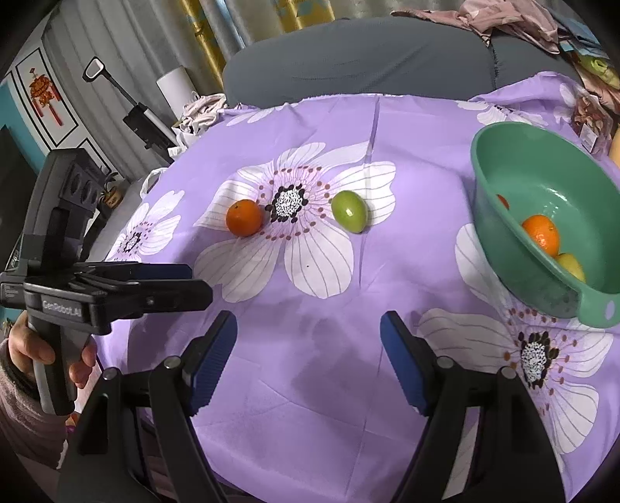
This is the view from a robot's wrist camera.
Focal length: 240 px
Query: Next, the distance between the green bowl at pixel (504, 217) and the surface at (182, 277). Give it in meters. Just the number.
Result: 0.261
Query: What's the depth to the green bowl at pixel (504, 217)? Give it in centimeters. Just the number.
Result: 10.8
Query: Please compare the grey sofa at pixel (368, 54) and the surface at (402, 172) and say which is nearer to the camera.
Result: surface at (402, 172)
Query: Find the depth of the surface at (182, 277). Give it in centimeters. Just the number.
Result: 20.2
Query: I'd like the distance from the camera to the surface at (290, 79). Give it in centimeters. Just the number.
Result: 50.6
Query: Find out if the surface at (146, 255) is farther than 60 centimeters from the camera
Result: no
